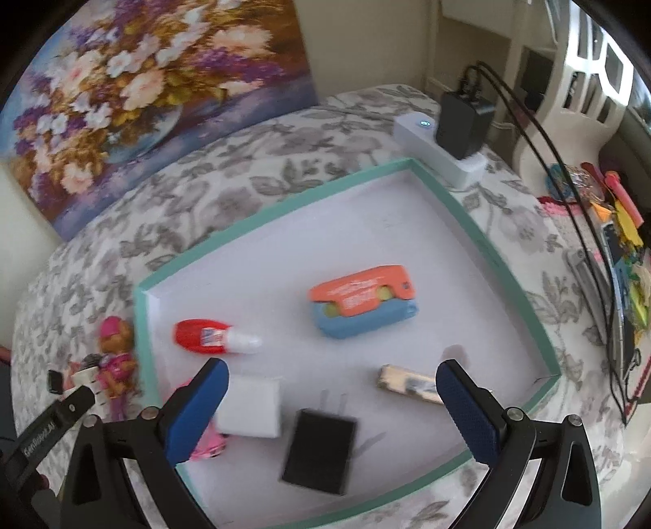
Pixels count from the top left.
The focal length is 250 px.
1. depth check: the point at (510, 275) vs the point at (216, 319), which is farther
The point at (216, 319)
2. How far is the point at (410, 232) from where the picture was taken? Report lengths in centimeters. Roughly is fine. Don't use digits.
Twenty-one centimetres
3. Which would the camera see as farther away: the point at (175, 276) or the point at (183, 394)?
The point at (175, 276)
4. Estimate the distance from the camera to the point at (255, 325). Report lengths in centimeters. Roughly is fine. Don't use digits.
Nineteen centimetres
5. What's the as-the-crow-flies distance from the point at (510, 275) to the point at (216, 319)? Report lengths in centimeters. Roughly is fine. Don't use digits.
Twenty-four centimetres
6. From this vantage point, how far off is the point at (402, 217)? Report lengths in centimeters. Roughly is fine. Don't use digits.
Twenty-one centimetres
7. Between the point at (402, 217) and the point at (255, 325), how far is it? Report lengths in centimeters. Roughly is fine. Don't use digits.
Sixteen centimetres
